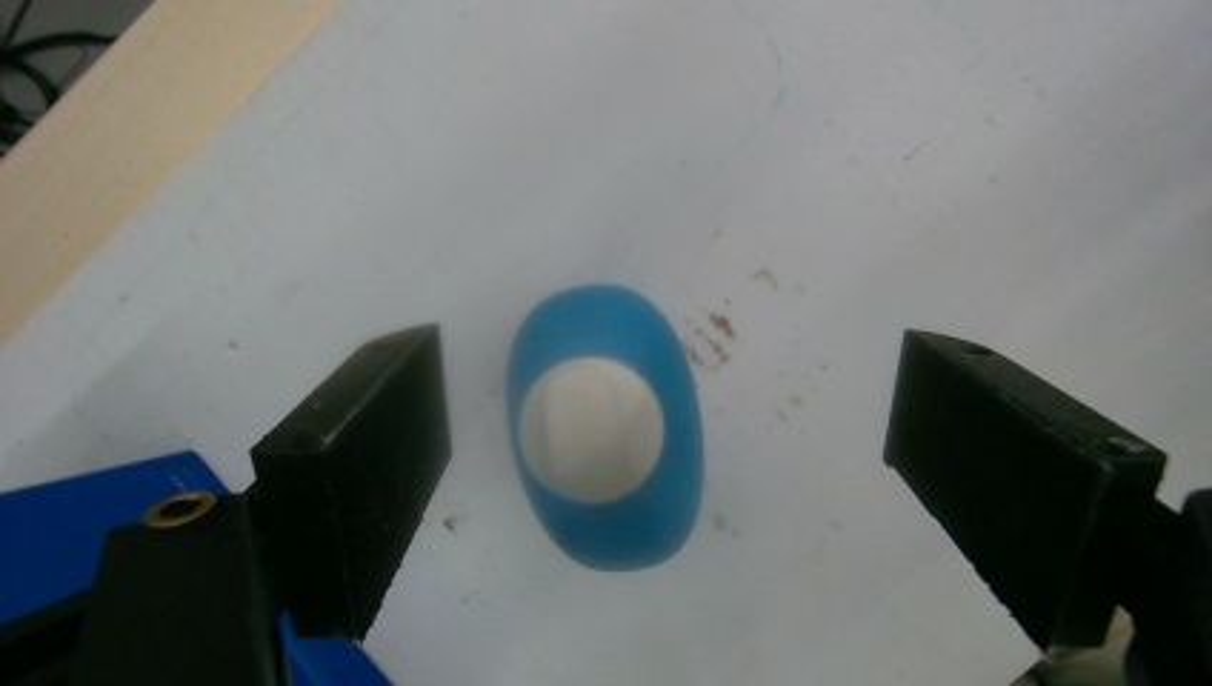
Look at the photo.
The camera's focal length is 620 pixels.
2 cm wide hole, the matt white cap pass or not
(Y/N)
N

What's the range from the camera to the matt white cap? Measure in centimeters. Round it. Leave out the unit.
13

